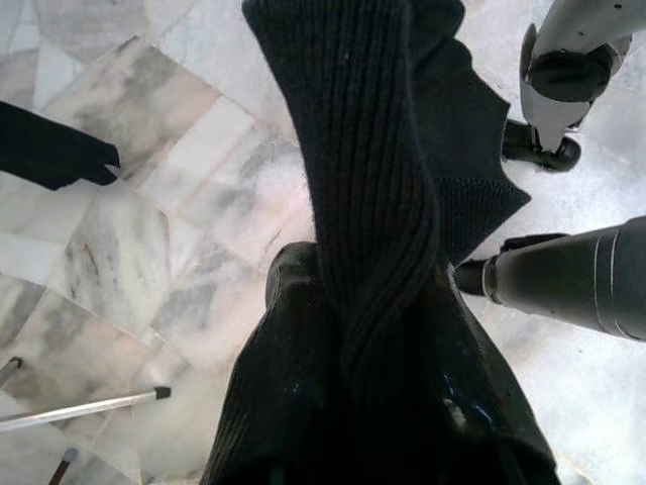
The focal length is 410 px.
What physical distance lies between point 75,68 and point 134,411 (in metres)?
0.870

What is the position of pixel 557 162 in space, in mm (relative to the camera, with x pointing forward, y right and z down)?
(741, 419, -143)

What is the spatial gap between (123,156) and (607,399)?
1.144 metres

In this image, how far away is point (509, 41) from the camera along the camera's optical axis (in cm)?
80.5

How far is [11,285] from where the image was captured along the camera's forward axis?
1069 millimetres

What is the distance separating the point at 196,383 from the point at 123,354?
0.672 ft

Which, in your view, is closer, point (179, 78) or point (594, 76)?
point (594, 76)

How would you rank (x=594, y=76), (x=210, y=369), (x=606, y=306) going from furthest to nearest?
(x=210, y=369) > (x=594, y=76) > (x=606, y=306)

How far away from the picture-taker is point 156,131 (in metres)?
0.973

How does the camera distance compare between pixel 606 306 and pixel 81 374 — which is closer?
pixel 606 306

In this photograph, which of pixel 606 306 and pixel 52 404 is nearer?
pixel 606 306

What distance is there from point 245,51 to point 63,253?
0.678 m

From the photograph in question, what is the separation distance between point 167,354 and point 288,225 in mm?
418

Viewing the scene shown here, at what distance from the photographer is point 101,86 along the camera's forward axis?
101.7 cm

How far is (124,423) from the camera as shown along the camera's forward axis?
970 millimetres

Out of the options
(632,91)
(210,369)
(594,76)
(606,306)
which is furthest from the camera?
(210,369)

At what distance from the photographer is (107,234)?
0.999 m

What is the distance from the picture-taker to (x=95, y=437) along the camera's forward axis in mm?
989

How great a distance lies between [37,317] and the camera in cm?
104.4

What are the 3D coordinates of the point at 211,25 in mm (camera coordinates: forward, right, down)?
(952, -271, -503)

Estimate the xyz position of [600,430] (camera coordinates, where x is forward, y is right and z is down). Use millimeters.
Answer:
(731, 489, 341)

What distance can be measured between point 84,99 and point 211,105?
1.189 ft

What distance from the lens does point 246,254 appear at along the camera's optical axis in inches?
35.59
